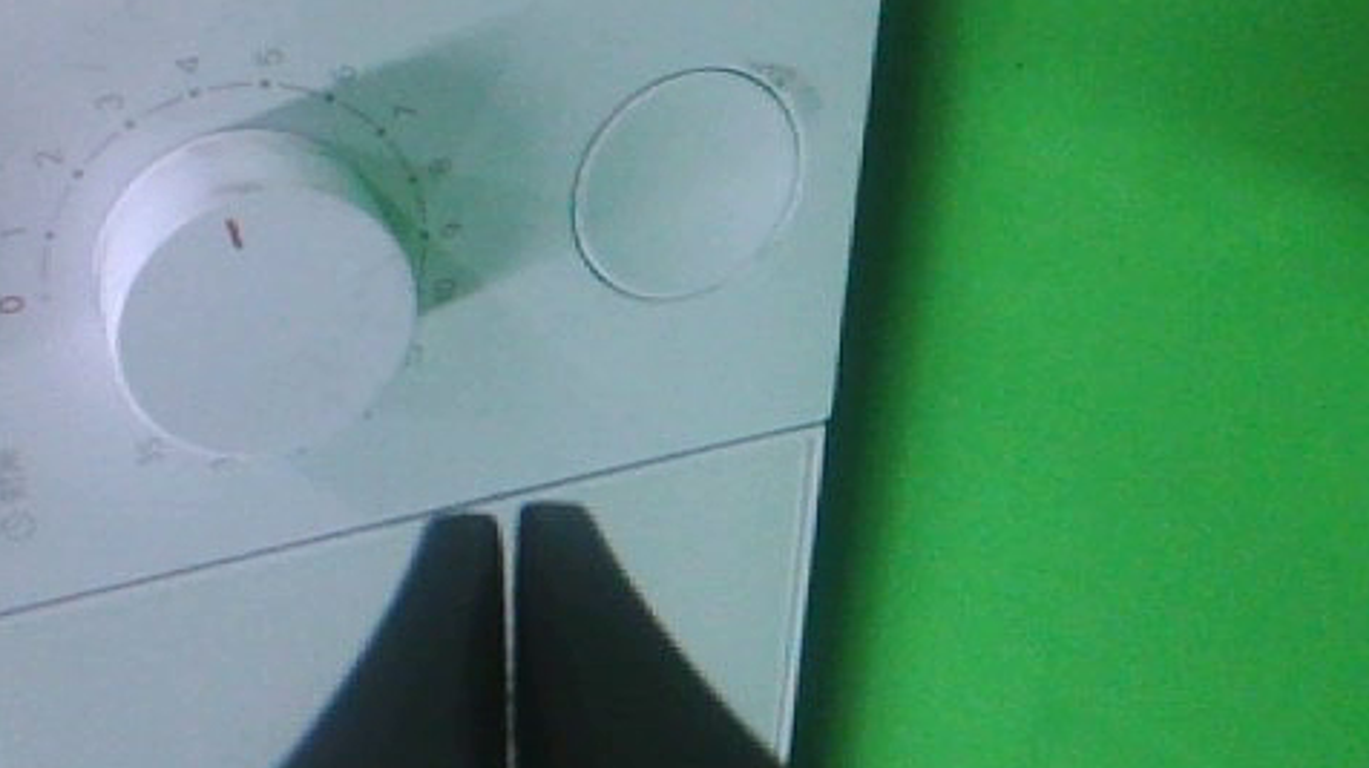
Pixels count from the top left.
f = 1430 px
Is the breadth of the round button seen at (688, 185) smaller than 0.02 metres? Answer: no
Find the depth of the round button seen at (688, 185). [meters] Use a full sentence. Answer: From the lens, the round button seen at (688, 185) is about 0.20 metres away.
